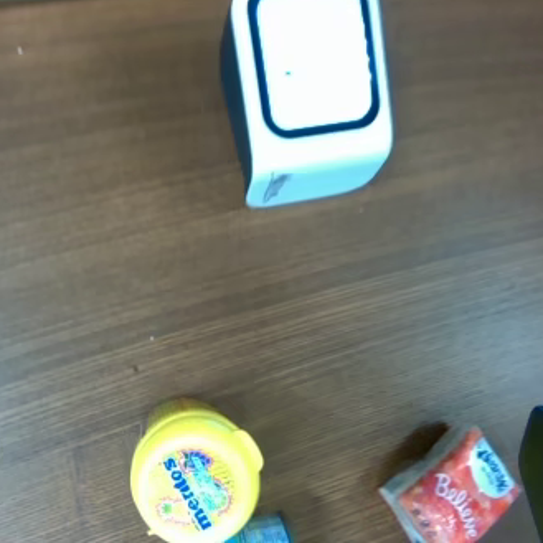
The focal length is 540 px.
Holding the red packet at 449,495 still, which way must the gripper be shifted, right or left as the camera sees it, to end up at the red packet at 449,495?
A: right
B: left
A
If the left and right halves of the photo were swapped, would the red packet at 449,495 end up in the right half?
A: no
B: yes
A
